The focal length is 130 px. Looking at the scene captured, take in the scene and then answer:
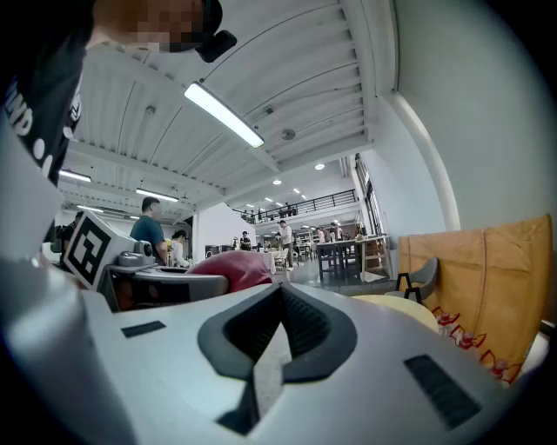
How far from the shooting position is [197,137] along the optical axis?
179.1cm

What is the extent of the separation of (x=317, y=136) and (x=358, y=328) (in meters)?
2.67

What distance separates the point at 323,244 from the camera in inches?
105.39

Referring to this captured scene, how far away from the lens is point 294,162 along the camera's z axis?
8.680 feet

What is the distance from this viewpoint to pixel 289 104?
1483mm

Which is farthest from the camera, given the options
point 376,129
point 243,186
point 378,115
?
point 243,186

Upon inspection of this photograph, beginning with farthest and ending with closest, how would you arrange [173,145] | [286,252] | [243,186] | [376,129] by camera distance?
[286,252] → [243,186] → [173,145] → [376,129]

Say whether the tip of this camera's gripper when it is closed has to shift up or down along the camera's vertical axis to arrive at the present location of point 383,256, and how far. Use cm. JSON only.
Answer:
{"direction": "down", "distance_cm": 63.3}

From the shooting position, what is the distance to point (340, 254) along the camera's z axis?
8.163 feet

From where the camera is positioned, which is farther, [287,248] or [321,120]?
[287,248]

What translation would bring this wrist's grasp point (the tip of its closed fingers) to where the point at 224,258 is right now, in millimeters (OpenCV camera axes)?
(-63, -1, 44)

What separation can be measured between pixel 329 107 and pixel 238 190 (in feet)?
9.44

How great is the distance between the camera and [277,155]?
2.55 meters

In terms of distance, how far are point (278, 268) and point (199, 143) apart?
3.98 meters

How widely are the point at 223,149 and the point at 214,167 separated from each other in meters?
0.64

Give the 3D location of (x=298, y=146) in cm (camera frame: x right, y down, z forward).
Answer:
(36.8, -139.0, 236.9)

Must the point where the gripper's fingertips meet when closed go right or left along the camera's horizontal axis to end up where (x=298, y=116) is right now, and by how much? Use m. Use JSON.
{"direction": "right", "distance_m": 0.280}

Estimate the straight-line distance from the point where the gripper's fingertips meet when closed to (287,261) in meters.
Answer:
4.44

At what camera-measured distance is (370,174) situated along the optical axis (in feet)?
9.17

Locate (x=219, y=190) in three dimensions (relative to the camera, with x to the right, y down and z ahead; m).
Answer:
(-1.815, -0.786, 3.663)

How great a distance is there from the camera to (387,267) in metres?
1.82

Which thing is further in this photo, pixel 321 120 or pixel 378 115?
pixel 321 120

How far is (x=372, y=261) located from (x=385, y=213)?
1.24 meters

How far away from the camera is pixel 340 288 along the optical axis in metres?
1.95

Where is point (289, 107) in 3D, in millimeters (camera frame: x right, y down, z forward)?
(129, -1557, 1524)

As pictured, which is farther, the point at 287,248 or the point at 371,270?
the point at 287,248

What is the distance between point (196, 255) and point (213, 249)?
0.69m
